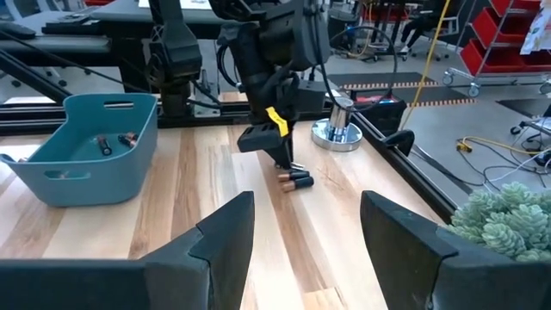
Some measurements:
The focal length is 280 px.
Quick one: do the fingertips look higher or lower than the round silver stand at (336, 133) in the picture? In the picture, the fingertips appear lower than the round silver stand at (336, 133).
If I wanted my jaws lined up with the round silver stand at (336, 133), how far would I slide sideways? Roughly 9.6 cm right.
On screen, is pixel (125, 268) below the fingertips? Yes.
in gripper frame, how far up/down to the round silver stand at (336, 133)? It's 9.0 cm down.
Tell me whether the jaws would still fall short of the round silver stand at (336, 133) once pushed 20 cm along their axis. Yes
